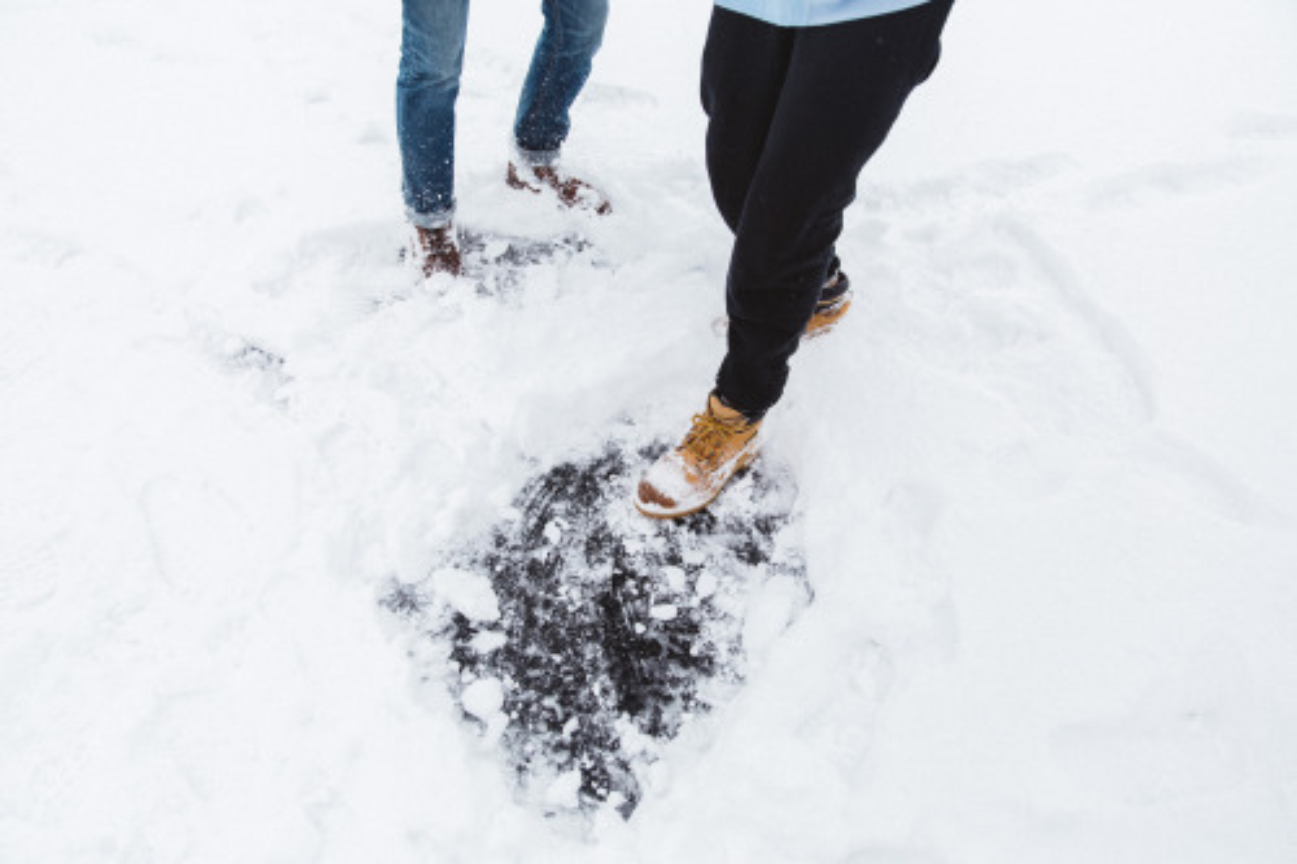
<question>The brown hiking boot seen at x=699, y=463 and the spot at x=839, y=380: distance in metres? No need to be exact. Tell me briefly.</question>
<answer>Around 0.3 metres.</answer>
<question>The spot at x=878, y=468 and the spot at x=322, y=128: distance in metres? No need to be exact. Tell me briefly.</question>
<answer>Around 1.5 metres.</answer>
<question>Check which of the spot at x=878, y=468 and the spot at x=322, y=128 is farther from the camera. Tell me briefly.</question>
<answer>Probably the spot at x=322, y=128.</answer>
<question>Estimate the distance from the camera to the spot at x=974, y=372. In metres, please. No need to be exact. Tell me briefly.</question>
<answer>Close to 1.5 metres.</answer>
